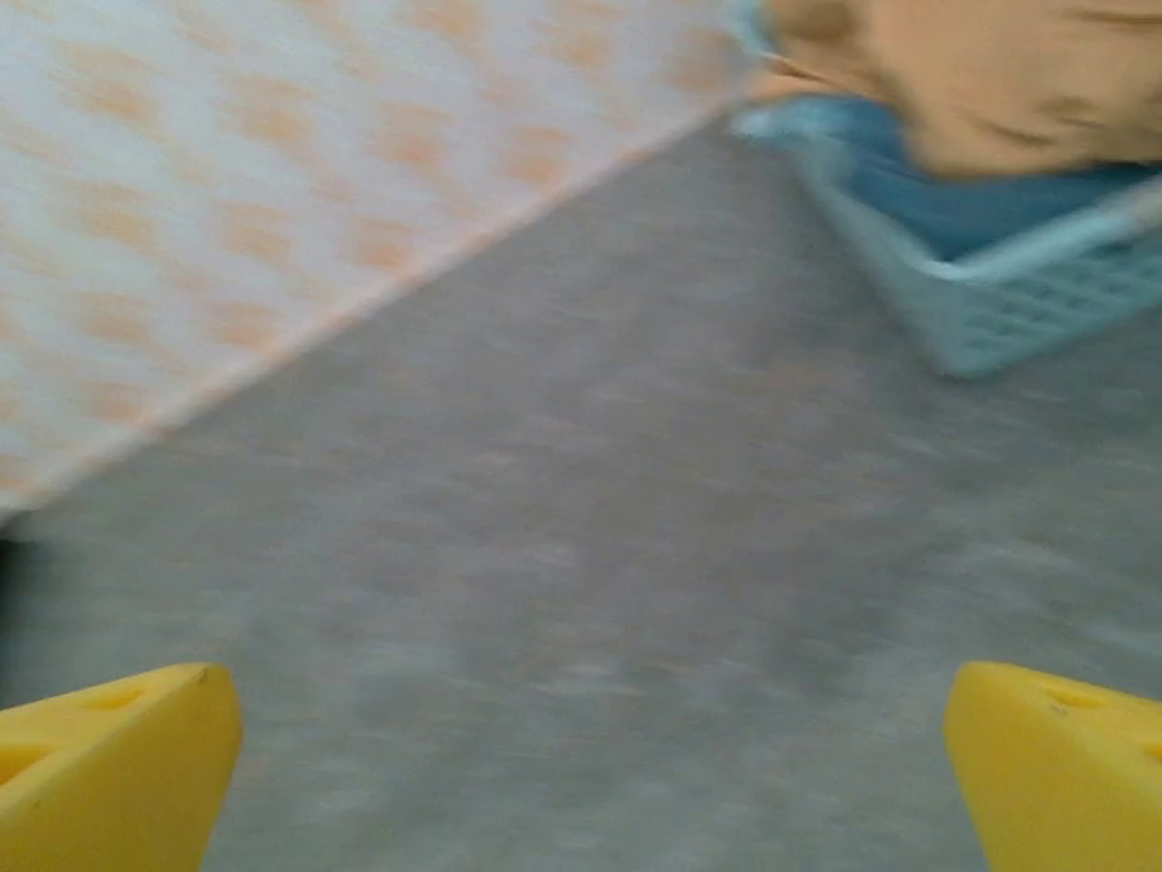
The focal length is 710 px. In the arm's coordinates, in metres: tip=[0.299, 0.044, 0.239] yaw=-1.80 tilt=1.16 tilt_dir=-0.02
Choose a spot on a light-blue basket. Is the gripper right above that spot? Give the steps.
Light-blue basket: at (1043, 289)
Going straight down, the gripper lands at: (860, 870)
Error right in the image ≈ 0.126 m
Error up in the image ≈ 0.196 m
Image right, in the arm's axes = (cos(yaw), sin(yaw)) = (cos(-1.80), sin(-1.80)) = (-0.227, -0.974)
Image up, in the arm's axes = (-sin(yaw), cos(yaw)) = (0.974, -0.227)
Move = error right * image right + error up * image up = 0.126 * (-0.227, -0.974) + 0.196 * (0.974, -0.227) = (0.162, -0.167) m
New position = tip + move = (0.299, 0.044) + (0.162, -0.167) = (0.461, -0.123) m
Distance to move = sqrt(0.162^2 + (-0.167)^2) = 0.233 m
Lined up (within 0.02 m)? 0.233 >= 0.02, so no
